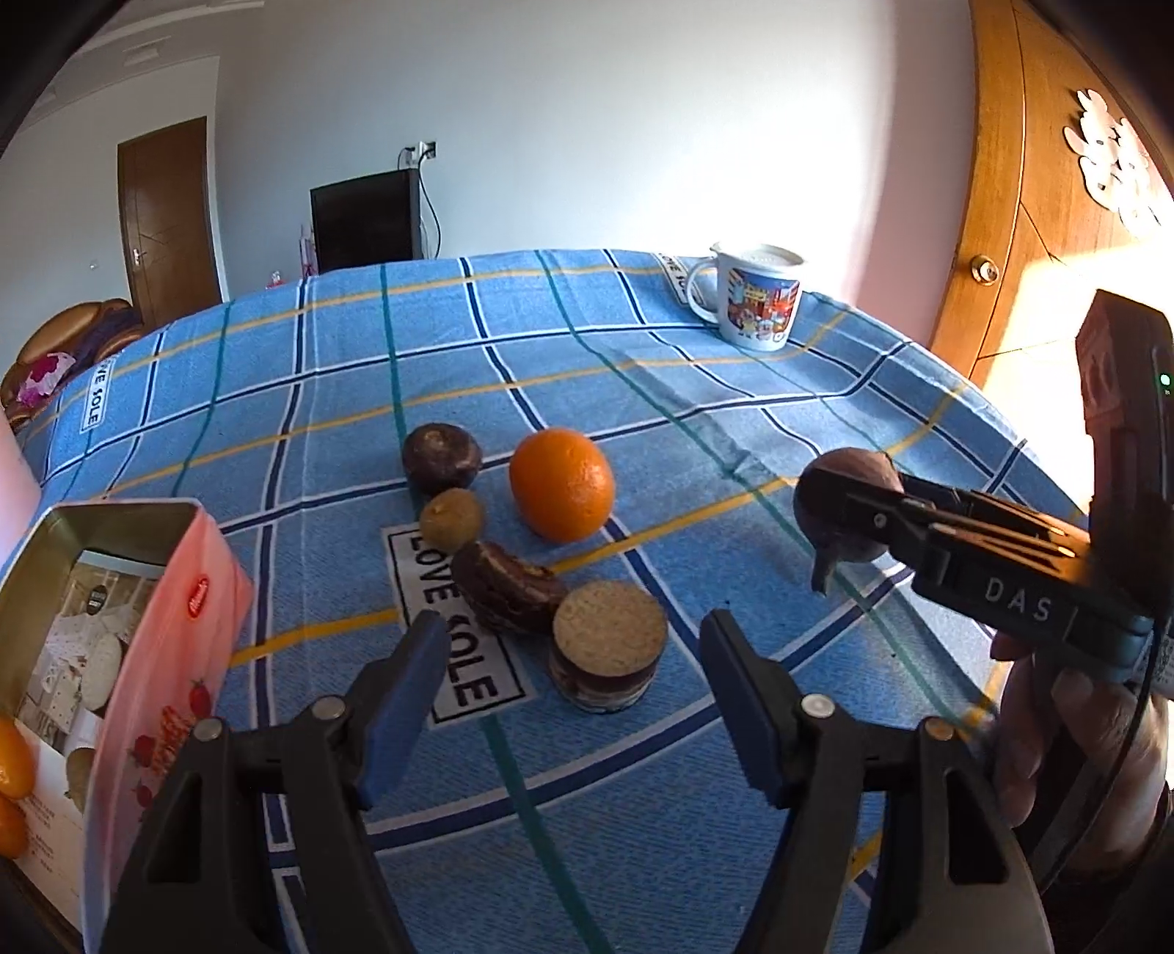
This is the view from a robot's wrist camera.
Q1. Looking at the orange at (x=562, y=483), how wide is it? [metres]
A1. 0.040 metres or so.

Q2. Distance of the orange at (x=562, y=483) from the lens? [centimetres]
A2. The depth is 16.7 centimetres.

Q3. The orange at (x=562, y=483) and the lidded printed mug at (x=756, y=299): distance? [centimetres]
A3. 31.9 centimetres

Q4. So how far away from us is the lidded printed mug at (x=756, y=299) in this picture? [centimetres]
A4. Depth: 36.3 centimetres.

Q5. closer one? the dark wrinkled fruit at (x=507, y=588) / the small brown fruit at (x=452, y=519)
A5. The dark wrinkled fruit is closest.

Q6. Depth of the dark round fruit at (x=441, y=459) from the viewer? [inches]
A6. It's about 7.8 inches away.

